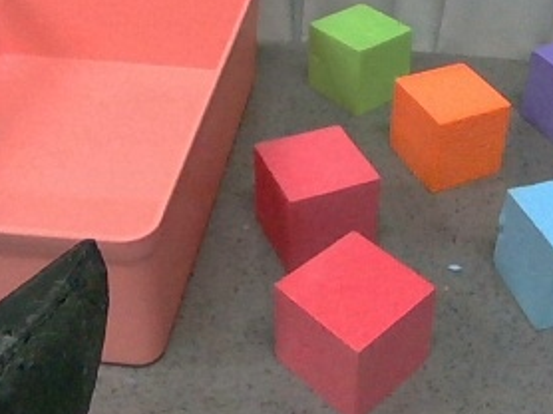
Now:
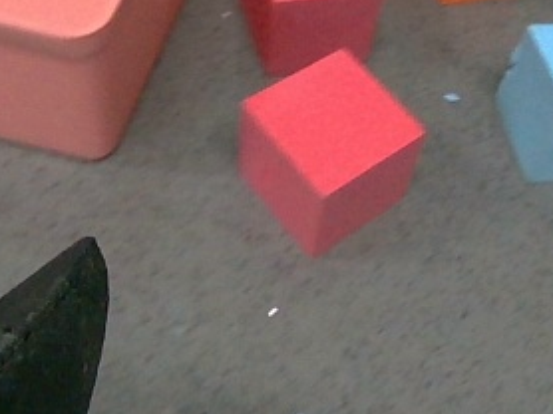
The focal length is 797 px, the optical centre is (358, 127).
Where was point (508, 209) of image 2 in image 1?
[524, 356]
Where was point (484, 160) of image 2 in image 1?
[494, 316]
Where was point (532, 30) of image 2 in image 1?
[511, 193]
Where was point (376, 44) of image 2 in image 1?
[381, 232]
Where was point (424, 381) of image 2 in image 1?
out of view
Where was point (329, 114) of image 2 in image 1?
[350, 285]
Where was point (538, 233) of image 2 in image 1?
out of view
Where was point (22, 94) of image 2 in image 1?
hidden
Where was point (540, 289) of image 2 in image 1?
out of view
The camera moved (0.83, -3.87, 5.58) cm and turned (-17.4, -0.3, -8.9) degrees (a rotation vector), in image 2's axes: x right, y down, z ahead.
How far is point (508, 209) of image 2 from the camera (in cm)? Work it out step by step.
Match in image 1: (524, 356)
Lens distortion: small
Without the rotation = (524, 356) rotated by (17.4, 0.3, 8.9) degrees = (504, 131)
Parallax in y = 131 - 209 = -78 px
Pixels from centre = 131 - 127 = 4 px
Depth = (focal length * move down - pixels from centre * move ahead) / parallax = (797 * (-3.87) - 4 * 5.58) / (-78) = (-3084.39 - 22.32) / (-78) = -3106.71 / (-78) = 39.8 cm
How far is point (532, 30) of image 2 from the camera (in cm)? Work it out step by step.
Match in image 1: (511, 193)
Lens distortion: small
Without the rotation = (511, 193) rotated by (17.4, 0.3, 8.9) degrees = (525, -27)
Parallax in y = -27 - 30 = -57 px
Pixels from centre = -27 - 127 = -154 px
Depth = (focal length * move down - pixels from centre * move ahead) / parallax = (797 * (-3.87) - (-154) * 5.58) / (-57) = (-3084.39 - (-859.32)) / (-57) = -2225.07 / (-57) = 39.0 cm
